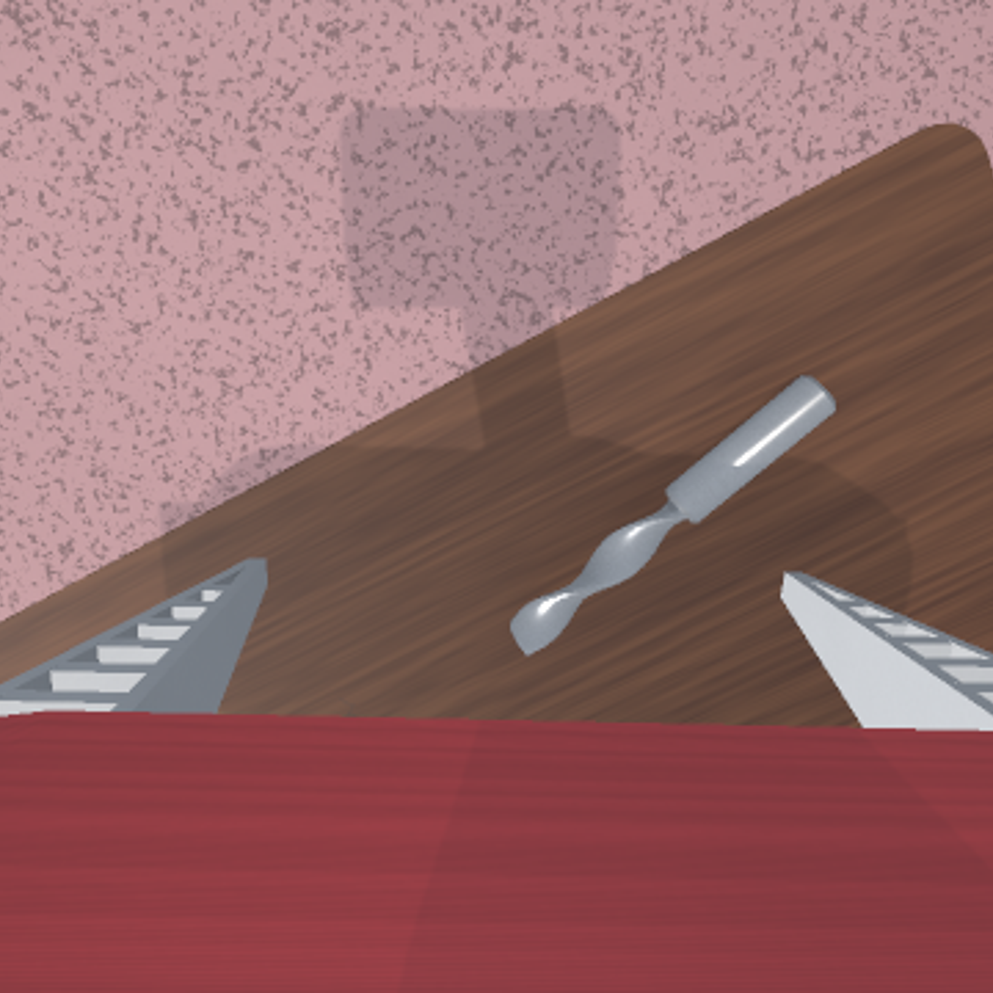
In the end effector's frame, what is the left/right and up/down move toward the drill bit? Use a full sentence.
To line the gripper up with the drill bit, it should move 39 mm right and 7 mm up.

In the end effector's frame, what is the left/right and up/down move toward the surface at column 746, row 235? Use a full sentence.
To line the gripper up with the surface at column 746, row 235, it should move 51 mm right and 66 mm up.

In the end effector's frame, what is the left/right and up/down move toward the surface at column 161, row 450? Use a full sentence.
To line the gripper up with the surface at column 161, row 450, it should move 86 mm left and 17 mm up.

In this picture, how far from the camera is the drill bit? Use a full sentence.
The drill bit lies at roughly 192 mm from the camera.

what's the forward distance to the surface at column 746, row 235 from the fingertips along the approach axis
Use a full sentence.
The surface at column 746, row 235 lies ahead of the gripper tips, along the gripper axis, by 39 mm.

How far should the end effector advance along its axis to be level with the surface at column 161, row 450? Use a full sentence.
The approach depth from the fingertips to the surface at column 161, row 450 is about 37 mm.

